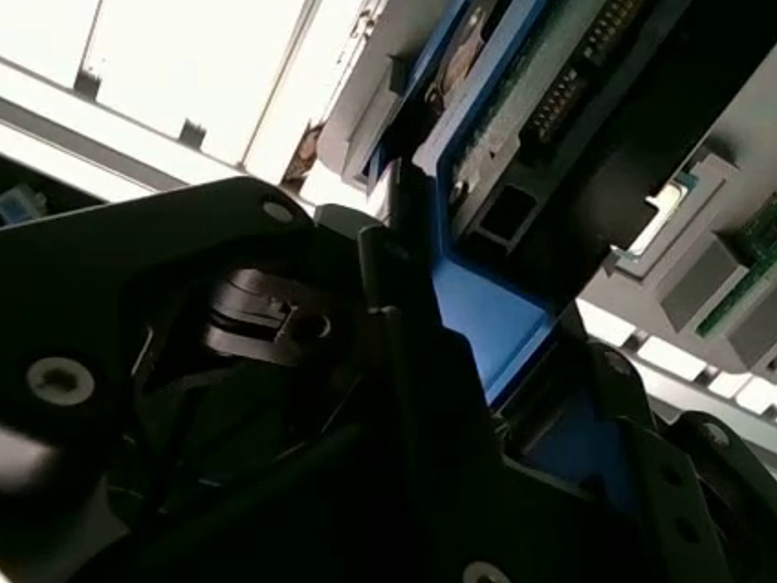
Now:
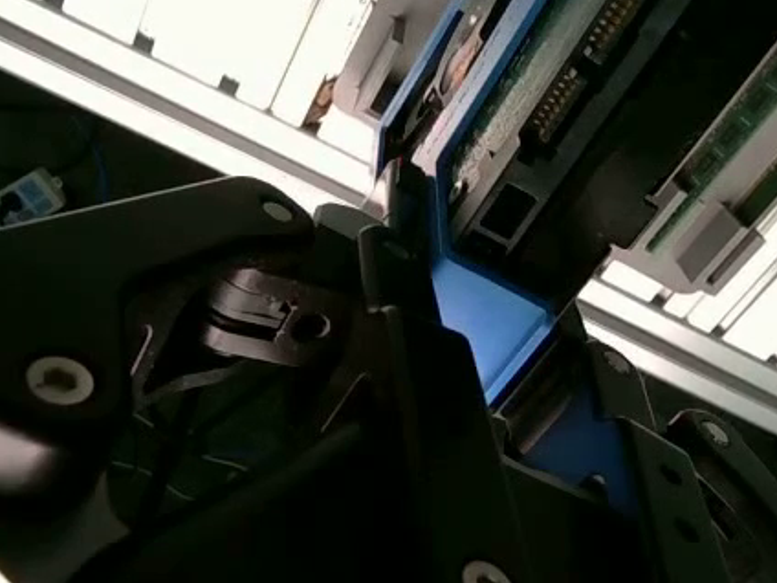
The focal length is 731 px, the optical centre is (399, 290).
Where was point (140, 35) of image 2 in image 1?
[83, 75]
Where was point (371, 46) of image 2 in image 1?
[363, 91]
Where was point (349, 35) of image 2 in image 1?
[337, 75]
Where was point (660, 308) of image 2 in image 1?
[705, 388]
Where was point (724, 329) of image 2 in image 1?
out of view
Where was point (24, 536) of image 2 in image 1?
on the gripper
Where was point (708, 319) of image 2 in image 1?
[760, 400]
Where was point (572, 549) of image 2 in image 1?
on the gripper
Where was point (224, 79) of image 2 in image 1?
[187, 127]
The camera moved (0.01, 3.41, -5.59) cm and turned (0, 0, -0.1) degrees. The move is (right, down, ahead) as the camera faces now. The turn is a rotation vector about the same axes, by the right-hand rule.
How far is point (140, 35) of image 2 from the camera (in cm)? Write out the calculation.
Match in image 1: (83, 75)
Lens distortion: small
Without the rotation = (83, 75) rotated by (0, 0, 0.1) degrees = (83, 74)
Shift in x = 83 - 140 = -57 px
Pixels from centre = 83 - 399 = -316 px
Depth = (focal length × move right - pixels from centre × move ahead) / shift = (731 × 0.01 - (-316) × (-5.59)) / (-57) = (7.31 - 1766.44) / (-57) = -1759.13 / (-57) = 30.9 cm
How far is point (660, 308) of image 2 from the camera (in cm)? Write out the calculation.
Match in image 1: (705, 388)
Lens distortion: small
Without the rotation = (705, 388) rotated by (0, 0, 0.1) degrees = (705, 389)
Shift in y = 389 - 308 = 81 px
Pixels from centre = 389 - 290 = 99 px
Depth = (focal length × move down - pixels from centre × move ahead) / shift = (731 × 3.41 - 99 × (-5.59)) / 81 = (2492.71 - (-553.41)) / 81 = 3046.12 / 81 = 37.6 cm
